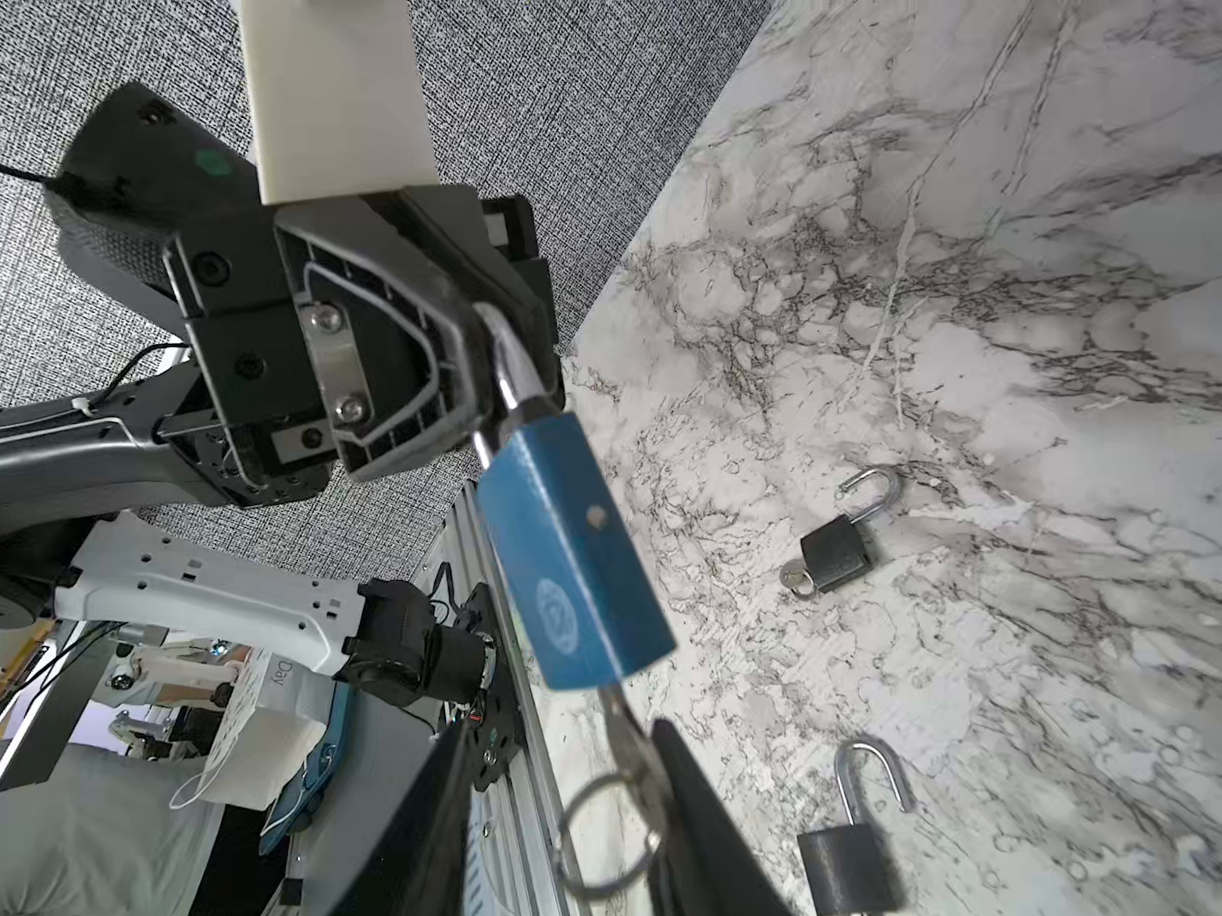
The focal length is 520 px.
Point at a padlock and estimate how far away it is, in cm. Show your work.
Pixel: (836, 557)
Opposite edges: (803, 598), (894, 469)
Size in pixels = √((894 − 803)² + (598 − 469)²) = 158 px
True size ≈ 8.0 cm
Depth = focal length × true size ÷ size in pixels = 520 × 8.0 ÷ 158 = 26.3 cm
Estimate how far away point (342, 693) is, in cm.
82.3
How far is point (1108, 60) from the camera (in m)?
0.271
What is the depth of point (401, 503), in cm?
79.3
